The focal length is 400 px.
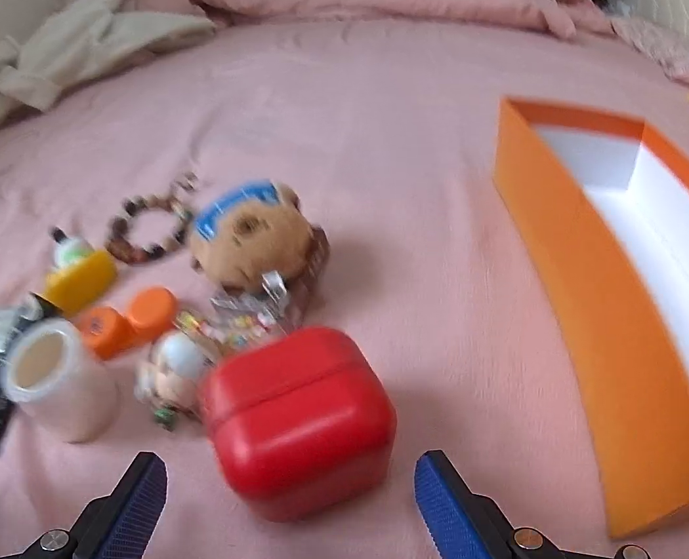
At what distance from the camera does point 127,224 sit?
25.6 cm

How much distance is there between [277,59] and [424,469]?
0.595 m

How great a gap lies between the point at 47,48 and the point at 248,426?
0.937 metres

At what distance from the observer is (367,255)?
214 millimetres

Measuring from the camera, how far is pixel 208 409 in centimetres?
10.7

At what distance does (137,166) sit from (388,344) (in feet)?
0.941

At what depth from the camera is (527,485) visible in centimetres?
12.5

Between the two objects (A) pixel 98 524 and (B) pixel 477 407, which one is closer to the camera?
(A) pixel 98 524

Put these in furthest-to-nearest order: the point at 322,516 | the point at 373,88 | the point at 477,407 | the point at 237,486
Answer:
the point at 373,88, the point at 477,407, the point at 322,516, the point at 237,486

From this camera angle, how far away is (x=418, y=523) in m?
0.118

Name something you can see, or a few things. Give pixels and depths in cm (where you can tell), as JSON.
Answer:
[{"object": "orange box", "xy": [672, 306]}, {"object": "bear plush", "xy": [255, 240], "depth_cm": 16.4}, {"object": "red case", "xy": [299, 421], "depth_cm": 10.0}, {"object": "orange case", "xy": [127, 322], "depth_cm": 18.0}]

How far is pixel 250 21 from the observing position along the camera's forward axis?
898 mm

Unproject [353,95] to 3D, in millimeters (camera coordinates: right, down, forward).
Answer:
(14, -194, 395)

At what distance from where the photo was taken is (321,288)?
0.653 feet

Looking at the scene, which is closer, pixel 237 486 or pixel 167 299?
pixel 237 486

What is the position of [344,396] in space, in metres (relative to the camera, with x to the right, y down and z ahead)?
(0.000, 0.031, 0.105)

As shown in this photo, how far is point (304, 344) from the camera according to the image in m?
0.118

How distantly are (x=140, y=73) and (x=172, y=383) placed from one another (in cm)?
74.8
